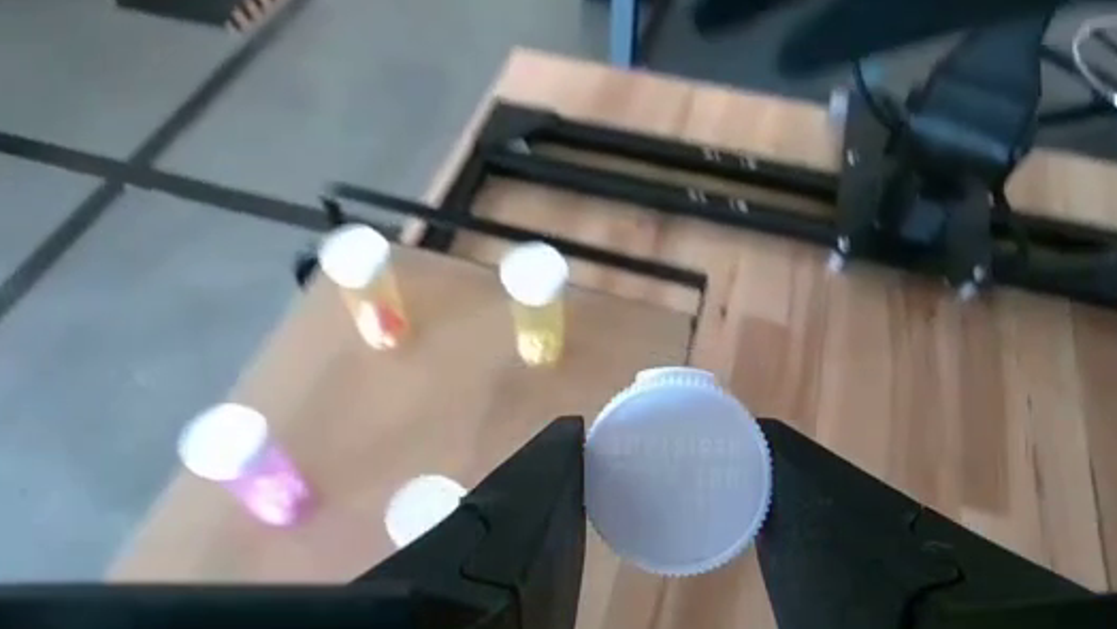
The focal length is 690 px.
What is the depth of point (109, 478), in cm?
130.3
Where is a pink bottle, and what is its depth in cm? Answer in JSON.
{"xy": [231, 455], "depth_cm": 24.2}
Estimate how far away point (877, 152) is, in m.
0.591
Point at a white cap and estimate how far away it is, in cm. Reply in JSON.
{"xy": [533, 271], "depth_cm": 29.0}
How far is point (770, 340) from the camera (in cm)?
52.0
